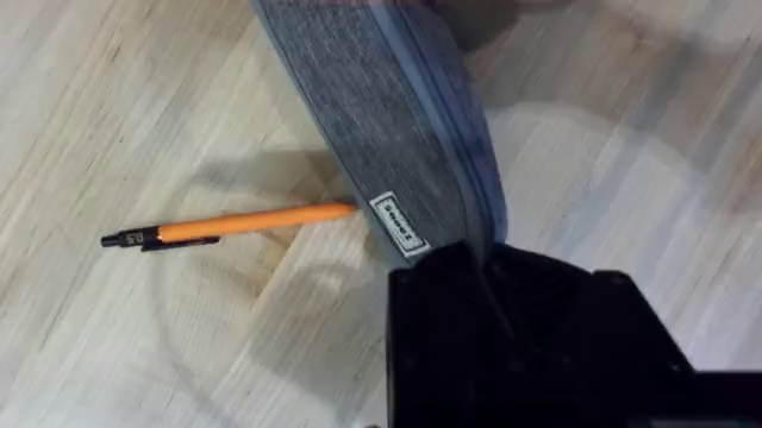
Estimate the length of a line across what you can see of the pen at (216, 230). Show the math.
Real size ~ 14.6 cm
Edges: (103, 246), (353, 211)
Size in the image = sqrt((353 - 103)**2 + (246 - 211)**2) = 252 px
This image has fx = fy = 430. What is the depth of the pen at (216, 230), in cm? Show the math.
Depth = focal length * real size / size in the image = 430 * 14.6 / 252 = 24.9 cm
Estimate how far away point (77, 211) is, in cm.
25.5
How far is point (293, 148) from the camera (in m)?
0.265
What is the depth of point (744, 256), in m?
0.290
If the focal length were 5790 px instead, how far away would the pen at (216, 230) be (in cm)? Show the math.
Depth = focal length * real size / size in the image = 5790 * 14.6 / 252 = 335.5 cm
